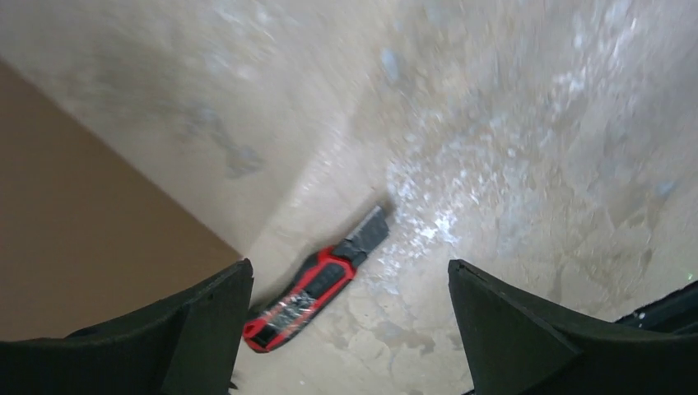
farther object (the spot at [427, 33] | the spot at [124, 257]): the spot at [124, 257]
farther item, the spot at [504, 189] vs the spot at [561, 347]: the spot at [504, 189]
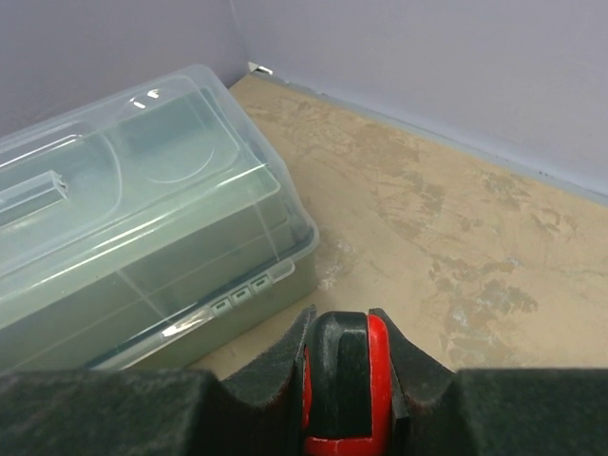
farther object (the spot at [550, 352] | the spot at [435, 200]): the spot at [435, 200]
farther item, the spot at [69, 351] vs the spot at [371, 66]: the spot at [371, 66]
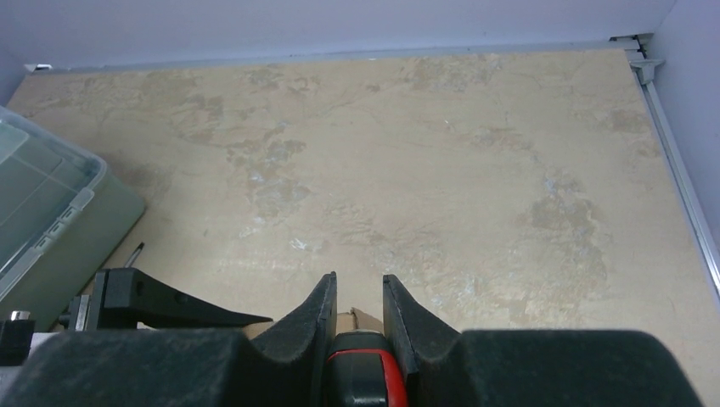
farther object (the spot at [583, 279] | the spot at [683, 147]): the spot at [683, 147]
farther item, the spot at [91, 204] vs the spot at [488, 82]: the spot at [488, 82]
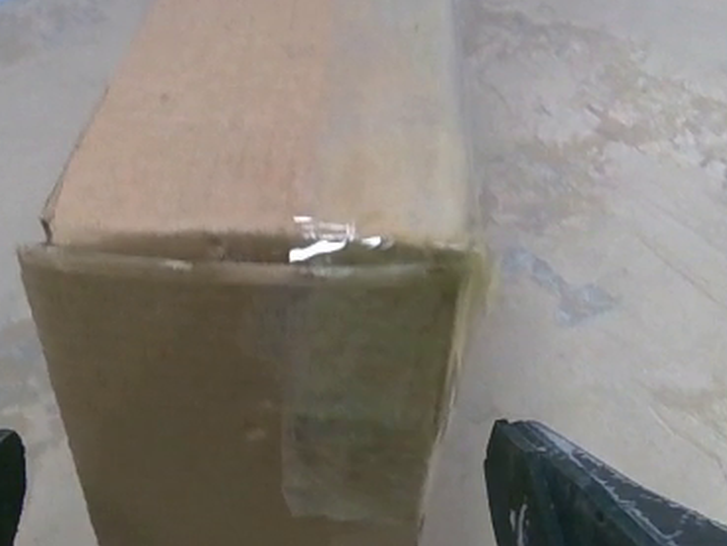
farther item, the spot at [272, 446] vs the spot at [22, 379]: the spot at [22, 379]
